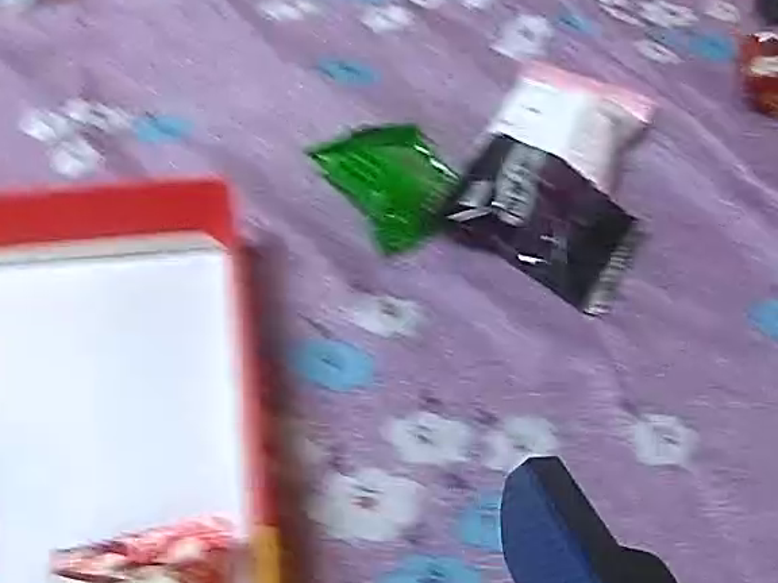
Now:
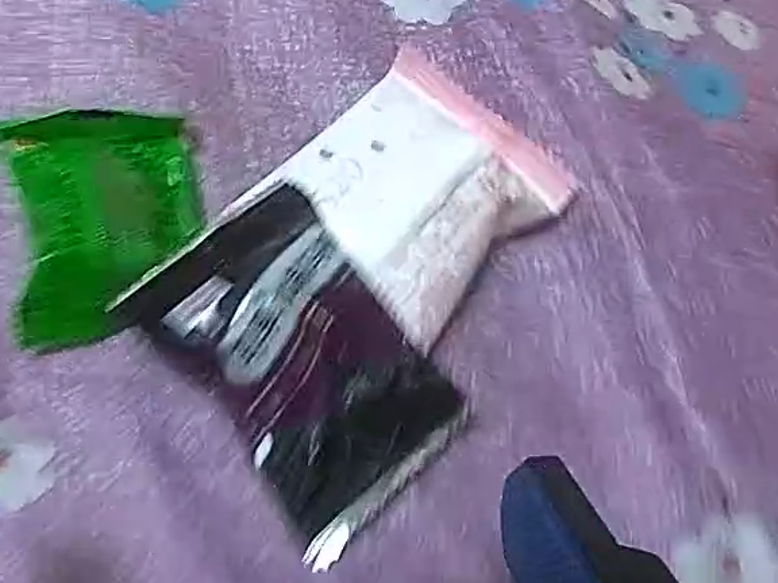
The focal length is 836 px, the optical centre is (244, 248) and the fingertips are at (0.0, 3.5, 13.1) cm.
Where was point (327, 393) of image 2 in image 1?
[563, 226]
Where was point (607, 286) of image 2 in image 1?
[691, 152]
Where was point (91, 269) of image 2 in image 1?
[410, 196]
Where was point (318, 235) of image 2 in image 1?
[525, 147]
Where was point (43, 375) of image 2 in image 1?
[394, 267]
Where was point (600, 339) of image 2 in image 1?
[699, 180]
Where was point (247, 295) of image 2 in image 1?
[501, 181]
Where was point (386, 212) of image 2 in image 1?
[553, 137]
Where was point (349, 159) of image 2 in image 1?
[519, 121]
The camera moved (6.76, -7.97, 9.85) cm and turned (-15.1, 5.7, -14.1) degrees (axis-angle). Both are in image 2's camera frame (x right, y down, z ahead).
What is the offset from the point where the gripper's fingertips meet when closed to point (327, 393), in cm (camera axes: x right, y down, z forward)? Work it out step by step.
Same point in image 1: (563, 226)
Lens distortion: large, but it mostly cancels out here
With the camera's turn undone = (563, 226) rotated by (15.1, -5.7, 14.1) degrees = (502, 75)
Shift in y = 75 - 393 = -318 px
Pixels from centre = 75 - 248 = -173 px
Depth = (focal length × move down - pixels from centre × move ahead) / shift = (836 × (-7.97) - (-173) × 9.85) / (-318) = (-6662.92 - (-1704.05)) / (-318) = -4958.87 / (-318) = 15.6 cm
Right of the camera = (x - centre x) × depth / focal length = (327 - 244) × 15.6 / 836 = 1.5 cm
Down from the camera = (y - centre y) × depth / focal length = (393 - 248) × 15.6 / 836 = 2.7 cm
From the fingertips = (right, down, depth) - fingertips = (1.5, 2.7, 15.6) - (0.0, 3.5, 13.1) = (1.5, -0.8, 2.5) cm
Between the fingers? no
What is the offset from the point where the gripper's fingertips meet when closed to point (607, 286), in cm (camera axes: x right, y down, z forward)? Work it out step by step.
Same point in image 1: (691, 152)
Lens distortion: large, but it mostly cancels out here
With the camera's turn undone = (691, 152) rotated by (15.1, -5.7, 14.1) degrees = (645, 35)
Shift in y = 35 - 286 = -251 px
Pixels from centre = 35 - 248 = -213 px
Depth = (focal length × move down - pixels from centre × move ahead) / shift = (836 × (-7.97) - (-213) × 9.85) / (-251) = (-6662.92 - (-2098.05)) / (-251) = -4564.87 / (-251) = 18.2 cm
Right of the camera ≈ 8.5 cm
Down from the camera ≈ 0.9 cm
From the fingertips = (right, down, depth) - fingertips = (8.5, 0.9, 18.2) - (0.0, 3.5, 13.1) = (8.5, -2.6, 5.1) cm
Between the fingers? no
